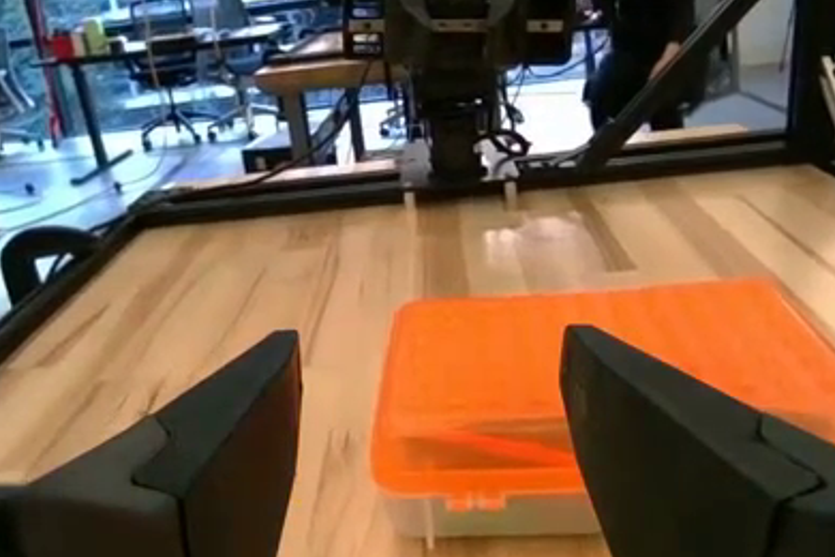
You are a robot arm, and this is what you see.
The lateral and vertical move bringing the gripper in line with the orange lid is 2.9cm to the right and 11.9cm down.
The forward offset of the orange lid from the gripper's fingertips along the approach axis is 14.6cm.
